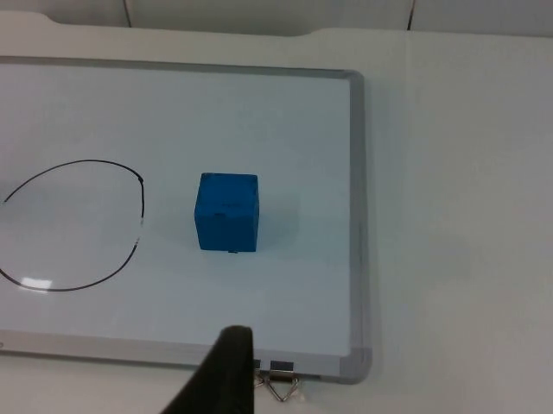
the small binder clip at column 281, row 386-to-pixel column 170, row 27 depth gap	37 centimetres
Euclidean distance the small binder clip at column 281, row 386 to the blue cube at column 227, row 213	14 centimetres
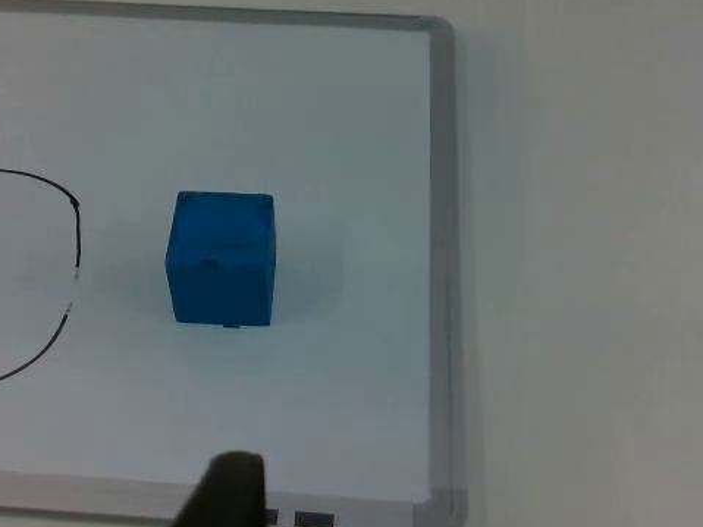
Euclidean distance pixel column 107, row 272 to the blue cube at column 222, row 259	9 centimetres
